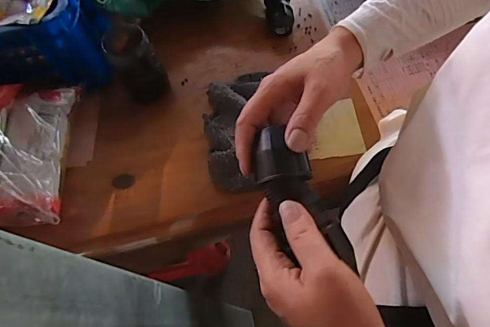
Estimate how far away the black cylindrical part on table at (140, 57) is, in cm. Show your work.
Opposite edges: (114, 22), (155, 101)
True size ≈ 13.6 cm
Size in pixels = √((155 − 114)² + (101 − 22)²) = 89 px
Focal length ≈ 370 px
Depth = focal length × true size / size in pixels = 370 × 13.6 / 89 = 56.5 cm
